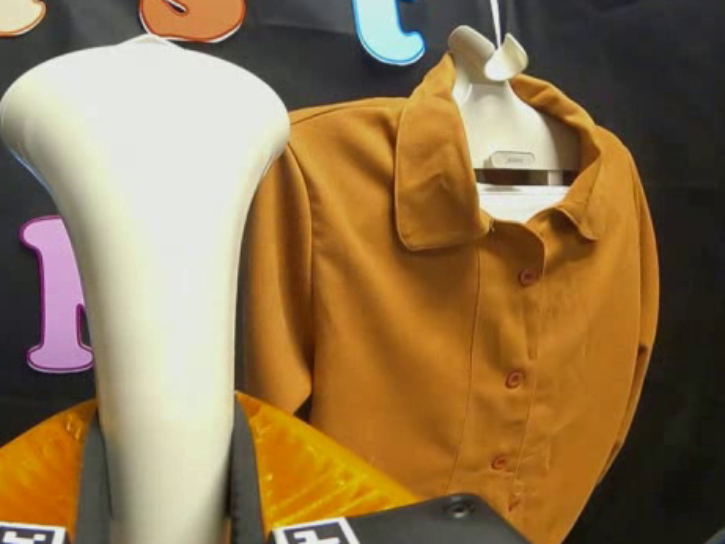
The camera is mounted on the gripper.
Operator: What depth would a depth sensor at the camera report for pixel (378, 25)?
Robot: 96.4 cm
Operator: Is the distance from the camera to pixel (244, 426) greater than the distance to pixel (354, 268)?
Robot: No
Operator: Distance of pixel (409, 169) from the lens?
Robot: 36.0 cm
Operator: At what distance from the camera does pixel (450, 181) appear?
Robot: 35.2 cm
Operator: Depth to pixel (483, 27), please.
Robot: 114.0 cm
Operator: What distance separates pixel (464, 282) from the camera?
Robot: 38.9 cm
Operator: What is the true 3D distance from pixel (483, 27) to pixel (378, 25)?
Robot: 34.6 cm
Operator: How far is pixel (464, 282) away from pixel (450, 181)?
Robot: 8.9 cm
